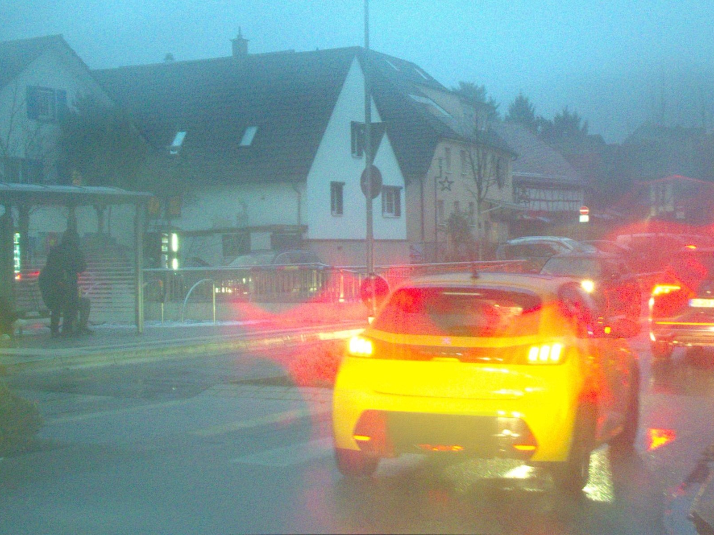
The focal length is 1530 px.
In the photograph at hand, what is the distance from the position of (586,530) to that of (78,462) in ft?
12.1

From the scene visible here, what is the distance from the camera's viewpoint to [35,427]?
11135 mm

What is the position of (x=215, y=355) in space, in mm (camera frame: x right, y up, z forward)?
(-2054, -1263, 22190)

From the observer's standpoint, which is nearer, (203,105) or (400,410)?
(400,410)

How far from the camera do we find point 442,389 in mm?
9660

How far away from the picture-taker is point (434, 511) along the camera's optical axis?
31.2 ft

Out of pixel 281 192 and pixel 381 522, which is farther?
pixel 281 192

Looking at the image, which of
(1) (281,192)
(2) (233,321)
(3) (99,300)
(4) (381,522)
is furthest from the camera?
(1) (281,192)

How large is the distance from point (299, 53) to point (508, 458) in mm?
53949

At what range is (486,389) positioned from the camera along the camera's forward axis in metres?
9.59

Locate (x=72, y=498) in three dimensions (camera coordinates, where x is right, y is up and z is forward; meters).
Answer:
(-1.80, -1.45, 9.67)

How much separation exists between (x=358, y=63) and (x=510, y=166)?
15820mm

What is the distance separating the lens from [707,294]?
21.1 meters

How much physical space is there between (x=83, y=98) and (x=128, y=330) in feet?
73.6

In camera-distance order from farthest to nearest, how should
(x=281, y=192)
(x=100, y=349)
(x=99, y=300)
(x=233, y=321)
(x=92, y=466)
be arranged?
(x=281, y=192) → (x=233, y=321) → (x=99, y=300) → (x=100, y=349) → (x=92, y=466)

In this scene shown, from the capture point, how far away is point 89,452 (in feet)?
36.1

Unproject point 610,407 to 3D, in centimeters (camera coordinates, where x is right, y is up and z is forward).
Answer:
(173, -95, 1045)

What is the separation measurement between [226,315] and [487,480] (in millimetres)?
19020

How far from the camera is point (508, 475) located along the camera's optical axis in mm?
9446

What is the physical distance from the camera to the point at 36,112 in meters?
45.1

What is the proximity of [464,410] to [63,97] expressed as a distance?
126 feet

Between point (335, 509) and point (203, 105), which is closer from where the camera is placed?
point (335, 509)

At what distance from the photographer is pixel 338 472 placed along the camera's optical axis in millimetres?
9731
